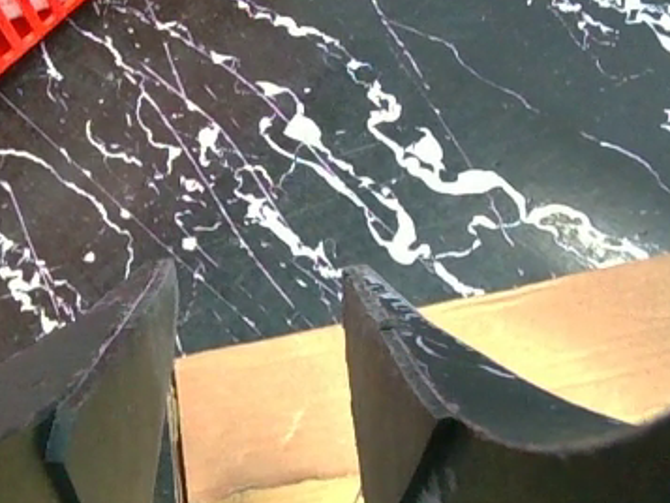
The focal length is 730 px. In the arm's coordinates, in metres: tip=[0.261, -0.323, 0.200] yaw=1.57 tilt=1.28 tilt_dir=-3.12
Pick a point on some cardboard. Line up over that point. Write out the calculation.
Cardboard: at (640, 338)
Where the gripper would land: (282, 363)
Error right in the image ≈ 0.112 m
Error up in the image ≈ 0.006 m
Image right, in the arm's axes = (cos(yaw), sin(yaw)) = (cos(1.57), sin(1.57)) = (0.001, 1.000)
Image up, in the arm's axes = (-sin(yaw), cos(yaw)) = (-1.000, 0.001)
Move = error right * image right + error up * image up = 0.112 * (0.001, 1.000) + 0.006 * (-1.000, 0.001) = (-0.006, 0.112) m
Goal = tip + move = (0.261, -0.323) + (-0.006, 0.112) = (0.255, -0.211) m
Distance to move = sqrt((-0.006)^2 + 0.112^2) = 0.112 m
Lined up before the move (within 0.02 m)? 0.112 >= 0.02, so no
